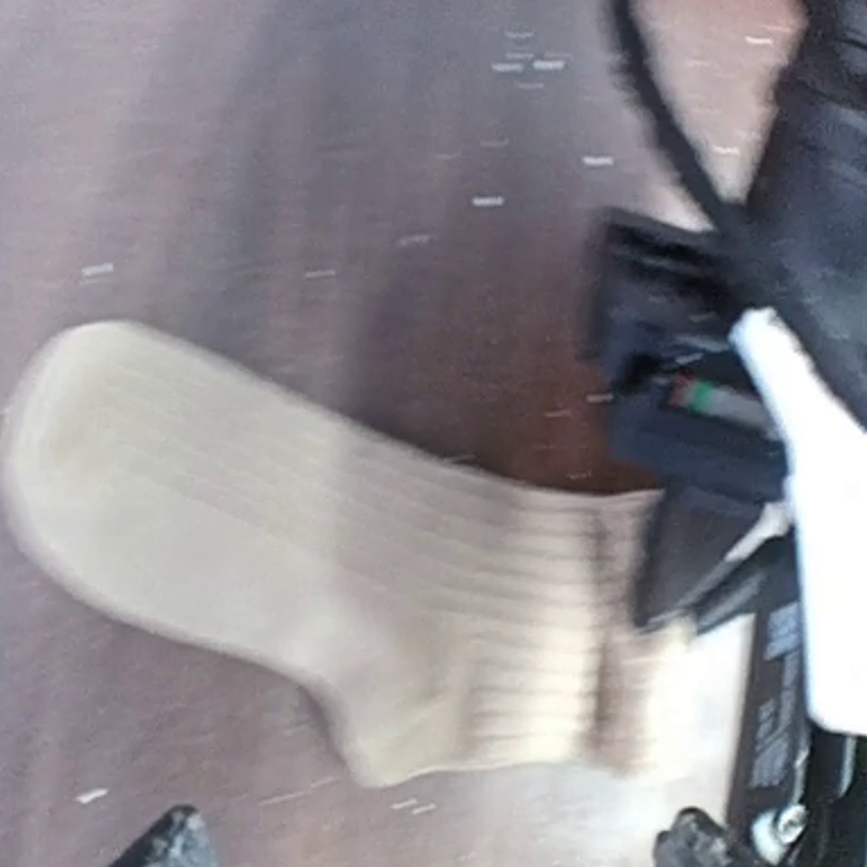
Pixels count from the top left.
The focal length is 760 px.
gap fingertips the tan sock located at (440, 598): 12.2 cm.
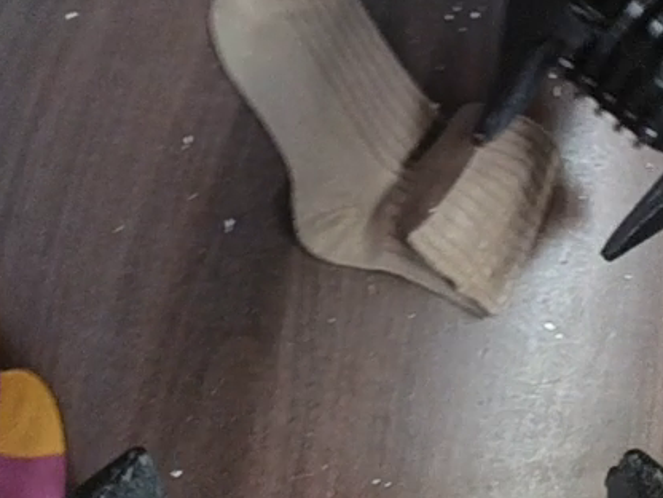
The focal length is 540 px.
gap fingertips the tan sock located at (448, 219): 14.3 cm.
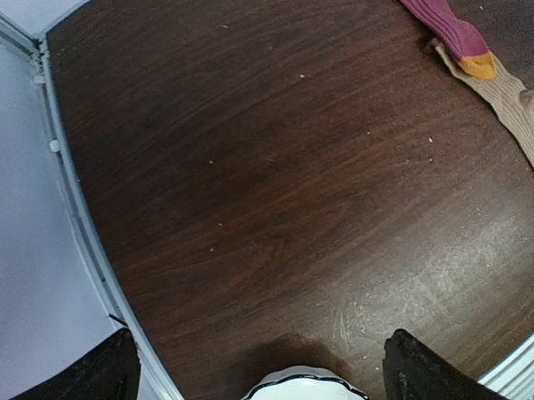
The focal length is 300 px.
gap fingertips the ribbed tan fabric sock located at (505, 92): 40.2 cm.
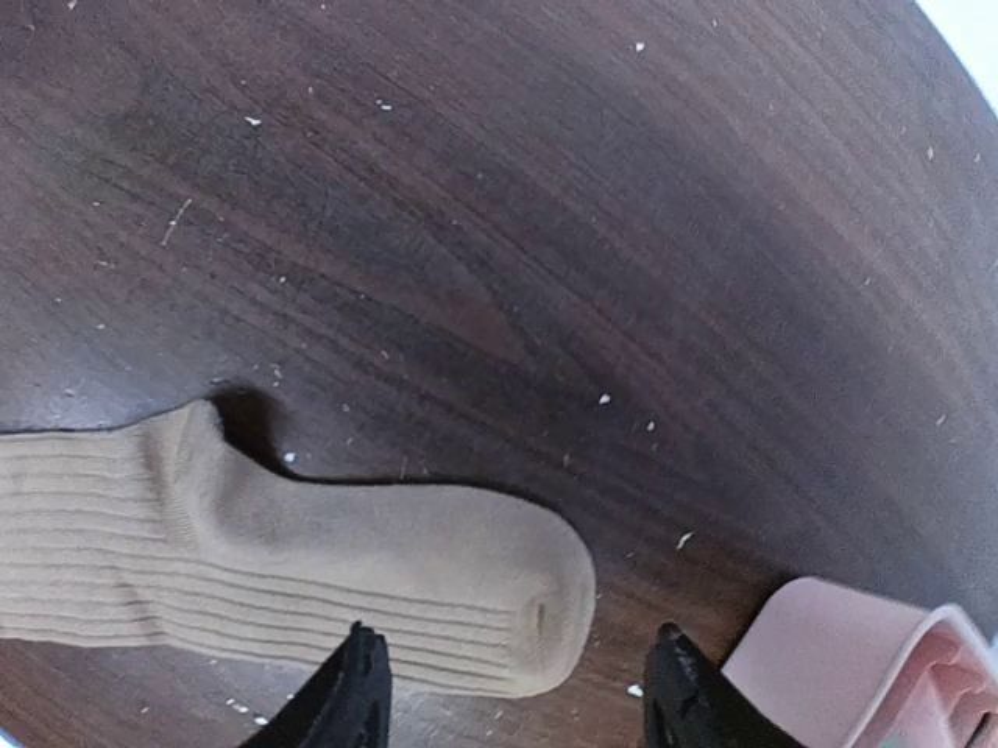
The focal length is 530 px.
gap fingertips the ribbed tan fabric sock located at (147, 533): 13.5 cm.
